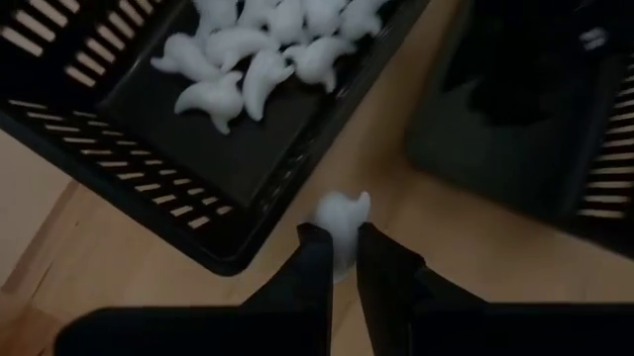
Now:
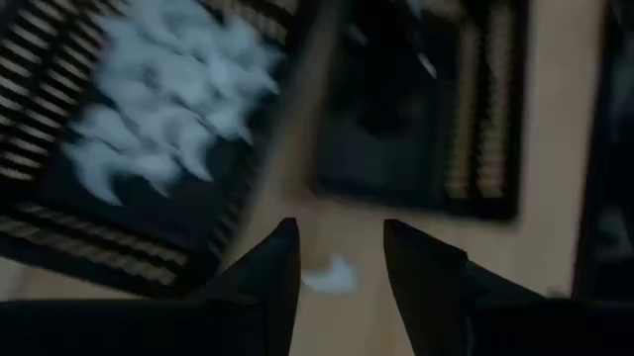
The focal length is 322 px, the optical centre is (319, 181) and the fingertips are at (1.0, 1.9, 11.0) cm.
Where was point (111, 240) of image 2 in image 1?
[163, 176]
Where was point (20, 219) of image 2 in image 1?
[78, 126]
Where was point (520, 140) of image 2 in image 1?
out of view
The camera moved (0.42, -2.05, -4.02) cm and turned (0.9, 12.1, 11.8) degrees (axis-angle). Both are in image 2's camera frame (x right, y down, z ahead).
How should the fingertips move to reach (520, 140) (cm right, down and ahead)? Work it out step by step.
In image 1: out of view, so can't triangulate
Depth by eye ~ 17.5 cm
Right of the camera ~ 11.1 cm
Down from the camera ~ -2.2 cm
Offset = (right, down, depth) - fingertips = (11.1, -2.2, 17.5) - (1.0, 1.9, 11.0) = (10.1, -4.1, 6.5) cm
Between the fingers? no
